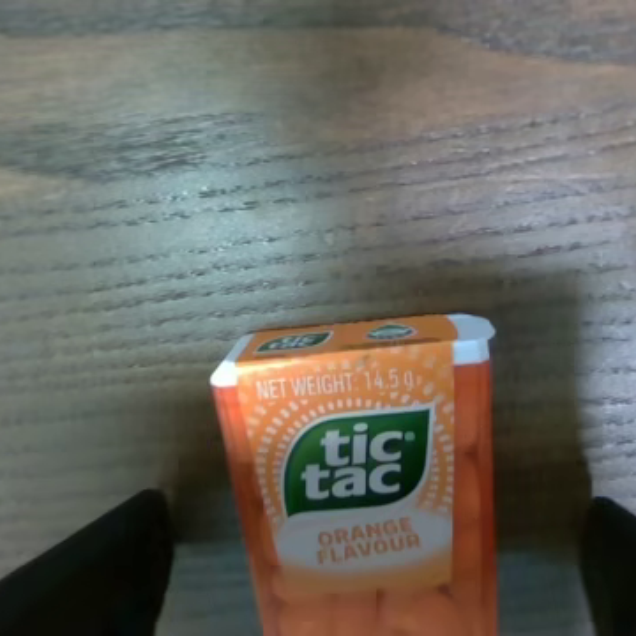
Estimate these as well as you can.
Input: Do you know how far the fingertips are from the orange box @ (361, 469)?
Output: 0.023 metres from the fingertips.
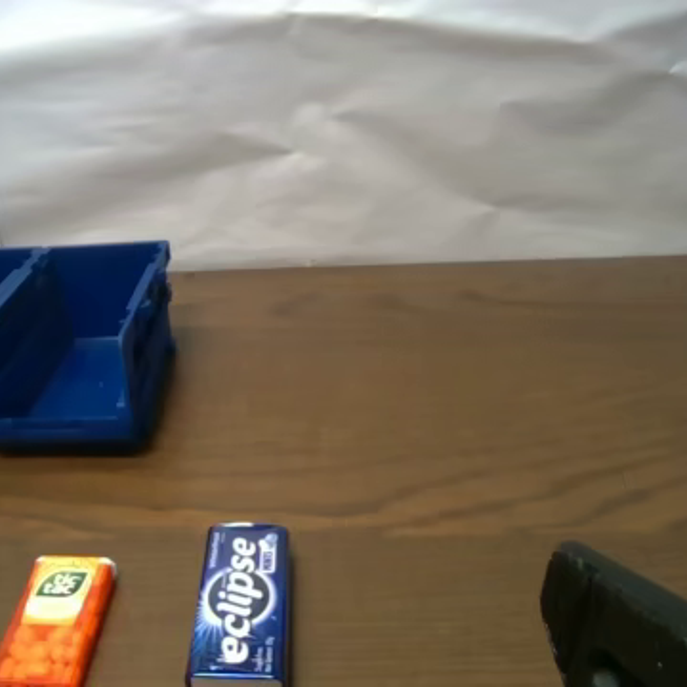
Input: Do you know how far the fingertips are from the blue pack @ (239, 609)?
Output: 0.174 metres from the fingertips.
